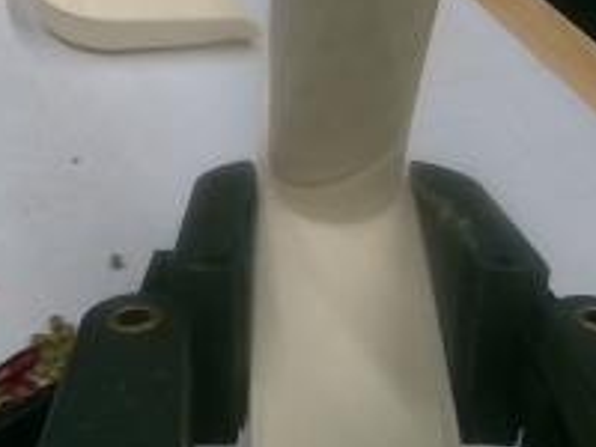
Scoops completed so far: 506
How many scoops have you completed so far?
506 scoops
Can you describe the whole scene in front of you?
My dark gripper fingers are on either side of a smooth cream-coloured piece with a rounded, upright part, above a white surface. Another cream piece with a rounded corner is at the top left, and a strip of light brown material crosses the top right corner. At the lower left there are small red and yellowish-green bean-like pieces.
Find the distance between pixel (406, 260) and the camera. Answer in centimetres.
9.5
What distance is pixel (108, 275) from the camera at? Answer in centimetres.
21.5
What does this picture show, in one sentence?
It shows a close-up of a smooth cream-coloured object between two dark gripper fingers over a white surface, with some small red and yellowish-green pieces at the lower left.
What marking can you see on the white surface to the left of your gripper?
A few small dark specks
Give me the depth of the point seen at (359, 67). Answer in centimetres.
8.3
